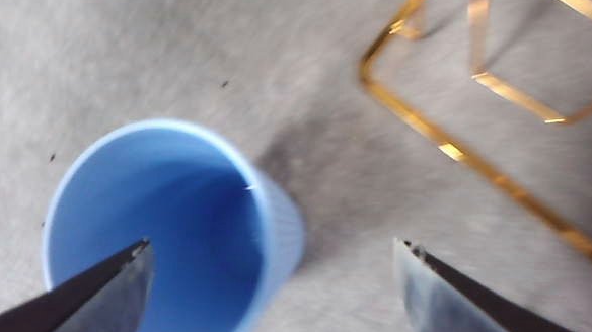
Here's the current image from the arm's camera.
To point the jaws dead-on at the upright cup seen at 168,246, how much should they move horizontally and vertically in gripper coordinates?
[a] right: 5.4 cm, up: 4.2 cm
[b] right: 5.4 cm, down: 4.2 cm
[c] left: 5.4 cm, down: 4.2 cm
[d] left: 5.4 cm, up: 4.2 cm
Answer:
c
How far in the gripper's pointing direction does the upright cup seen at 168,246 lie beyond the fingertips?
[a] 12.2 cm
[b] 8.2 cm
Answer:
b
